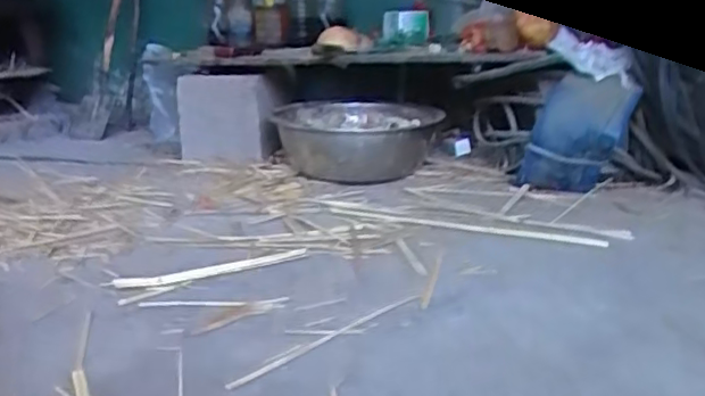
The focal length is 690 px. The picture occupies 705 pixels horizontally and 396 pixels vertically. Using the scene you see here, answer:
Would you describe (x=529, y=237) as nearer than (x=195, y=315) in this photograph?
No

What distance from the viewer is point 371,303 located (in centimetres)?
94.0

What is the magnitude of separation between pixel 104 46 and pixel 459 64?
876 mm

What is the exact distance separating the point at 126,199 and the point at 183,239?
0.222 m

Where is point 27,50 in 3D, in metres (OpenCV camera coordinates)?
(-0.756, -0.343, 1.612)

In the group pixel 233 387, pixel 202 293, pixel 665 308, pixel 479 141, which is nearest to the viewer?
pixel 233 387

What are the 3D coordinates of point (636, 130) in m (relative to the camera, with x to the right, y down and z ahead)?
(0.533, -0.127, 1.301)

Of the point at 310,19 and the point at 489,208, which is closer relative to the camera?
the point at 489,208

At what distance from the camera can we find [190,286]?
100.0cm

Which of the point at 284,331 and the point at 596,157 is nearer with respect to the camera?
the point at 284,331

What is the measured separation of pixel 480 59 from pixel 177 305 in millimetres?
664

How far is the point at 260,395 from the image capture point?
29.74 inches

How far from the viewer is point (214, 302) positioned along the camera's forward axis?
37.91 inches

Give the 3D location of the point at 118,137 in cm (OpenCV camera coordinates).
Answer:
(-56.5, -14.7, 167.3)

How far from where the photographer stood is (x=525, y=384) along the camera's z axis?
0.748 meters

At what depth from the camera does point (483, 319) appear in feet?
2.914

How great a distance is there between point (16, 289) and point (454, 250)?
0.650m

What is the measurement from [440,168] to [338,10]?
0.589 m

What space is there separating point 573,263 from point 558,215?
6.94 inches

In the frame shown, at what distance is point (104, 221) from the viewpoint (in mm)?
1215

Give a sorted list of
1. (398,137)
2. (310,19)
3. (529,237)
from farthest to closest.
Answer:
(310,19)
(398,137)
(529,237)

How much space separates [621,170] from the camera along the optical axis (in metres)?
1.225

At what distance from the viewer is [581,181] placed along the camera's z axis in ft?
4.022
